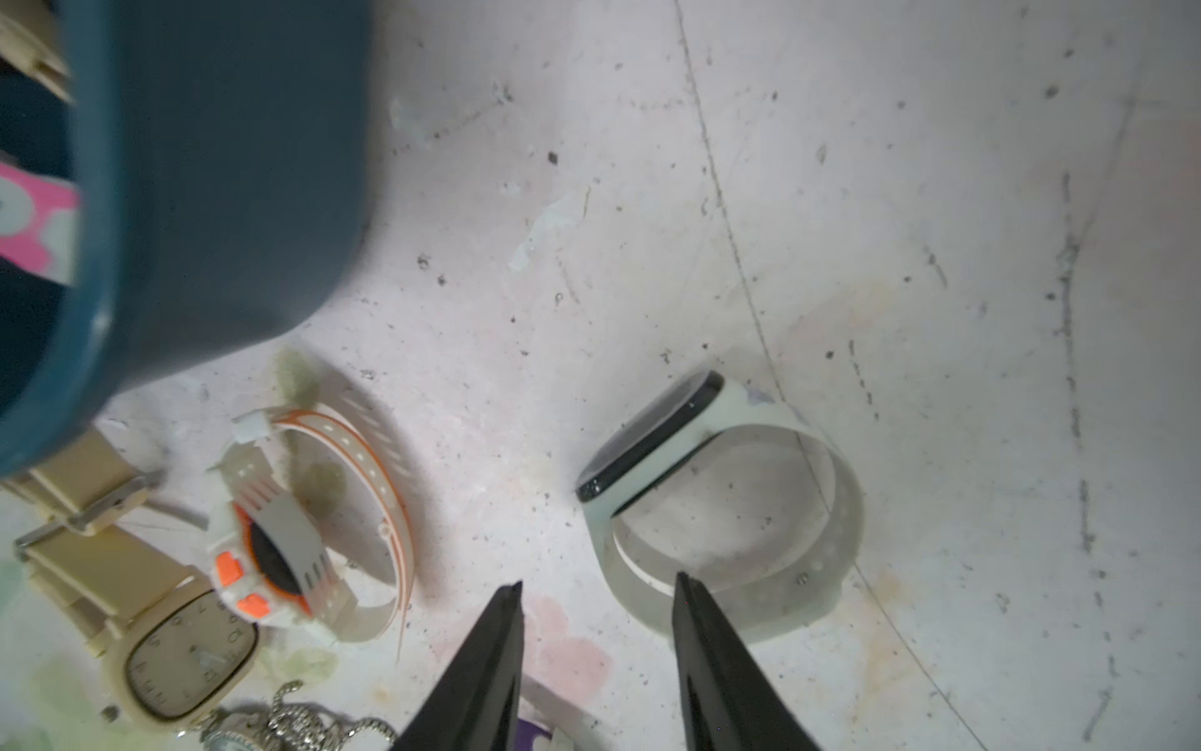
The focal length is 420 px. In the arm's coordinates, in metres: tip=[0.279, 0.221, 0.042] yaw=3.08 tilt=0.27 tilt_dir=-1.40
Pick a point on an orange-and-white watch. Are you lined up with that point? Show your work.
Orange-and-white watch: pixel (277, 580)
Spot straight below the gripper: (600, 565)
Error right in the image ≈ -0.082 m
Error up in the image ≈ -0.002 m
Image right, in the arm's axes = (cos(yaw), sin(yaw)) = (cos(3.08), sin(3.08)) = (-0.998, 0.062)
Image up, in the arm's axes = (-sin(yaw), cos(yaw)) = (-0.062, -0.998)
Move = error right × image right + error up × image up = -0.082 × (-0.998, 0.062) + (-0.002) × (-0.062, -0.998) = (0.082, -0.003) m
Target = tip + move = (0.279, 0.221) + (0.082, -0.003) = (0.361, 0.218) m
Distance to move = √(0.082² + (-0.003)²) = 0.082 m
Lined up (within 0.02 m)? 0.082 ≥ 0.02, so no
